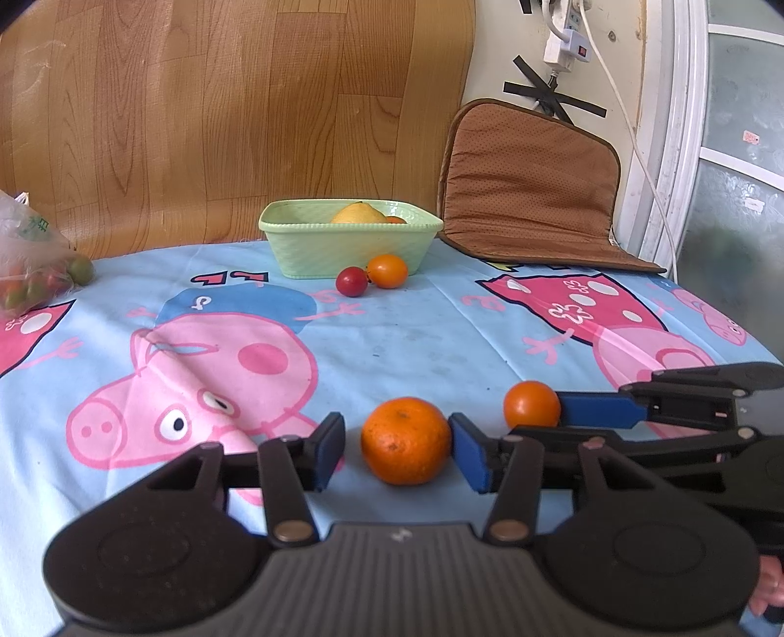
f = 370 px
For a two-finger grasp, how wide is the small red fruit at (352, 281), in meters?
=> Approximately 0.025 m.
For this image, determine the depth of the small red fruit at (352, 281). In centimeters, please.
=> I'd say 28.3 cm.
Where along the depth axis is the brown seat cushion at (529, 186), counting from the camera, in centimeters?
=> Roughly 52.5 cm from the viewpoint.
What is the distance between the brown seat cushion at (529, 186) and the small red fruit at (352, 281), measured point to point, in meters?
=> Estimated: 0.396 m.
